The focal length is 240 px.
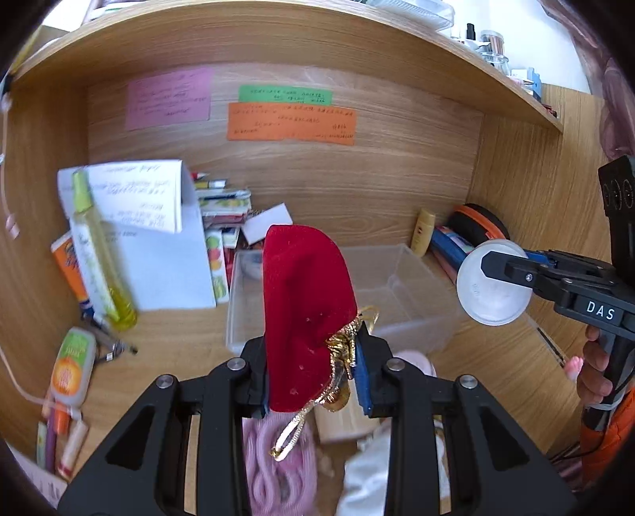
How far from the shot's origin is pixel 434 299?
11.53 inches

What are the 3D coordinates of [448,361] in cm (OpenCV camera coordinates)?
(17.3, 13.8, 26.7)

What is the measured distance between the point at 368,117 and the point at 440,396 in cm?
41.6

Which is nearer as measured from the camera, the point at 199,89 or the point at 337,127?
the point at 199,89

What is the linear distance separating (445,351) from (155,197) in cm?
38.6

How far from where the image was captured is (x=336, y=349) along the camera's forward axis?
90 mm

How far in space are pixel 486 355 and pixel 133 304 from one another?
1.712 feet

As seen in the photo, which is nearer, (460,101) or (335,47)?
(335,47)

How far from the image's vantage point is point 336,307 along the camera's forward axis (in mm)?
94

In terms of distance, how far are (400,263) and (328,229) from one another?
15.2 cm

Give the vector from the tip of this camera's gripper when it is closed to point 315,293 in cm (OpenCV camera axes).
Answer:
(-0.1, -2.1, -3.6)

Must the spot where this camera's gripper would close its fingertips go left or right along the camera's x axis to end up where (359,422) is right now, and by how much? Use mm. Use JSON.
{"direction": "right", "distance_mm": 33}

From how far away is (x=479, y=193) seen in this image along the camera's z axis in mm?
458

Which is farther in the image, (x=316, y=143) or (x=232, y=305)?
(x=316, y=143)

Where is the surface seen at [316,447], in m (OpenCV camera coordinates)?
(-0.001, 0.163, 0.161)

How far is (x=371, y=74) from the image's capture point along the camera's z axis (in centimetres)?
30.5

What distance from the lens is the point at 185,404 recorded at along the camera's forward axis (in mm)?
62

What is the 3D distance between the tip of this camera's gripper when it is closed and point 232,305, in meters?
0.131

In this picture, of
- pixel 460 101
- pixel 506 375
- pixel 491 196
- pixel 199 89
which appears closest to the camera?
pixel 506 375

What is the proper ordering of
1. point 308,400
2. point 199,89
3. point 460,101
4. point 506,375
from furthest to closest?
1. point 460,101
2. point 199,89
3. point 506,375
4. point 308,400

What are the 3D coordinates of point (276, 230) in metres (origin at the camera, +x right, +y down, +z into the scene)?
(-0.019, -0.012, 0.110)

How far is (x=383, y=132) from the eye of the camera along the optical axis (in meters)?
0.384

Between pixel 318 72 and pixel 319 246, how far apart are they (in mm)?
346

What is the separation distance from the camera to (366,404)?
6.8cm

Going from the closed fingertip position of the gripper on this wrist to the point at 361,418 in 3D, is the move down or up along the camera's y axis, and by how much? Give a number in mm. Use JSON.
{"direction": "down", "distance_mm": 93}

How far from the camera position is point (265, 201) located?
15.63 inches

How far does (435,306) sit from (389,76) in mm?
357
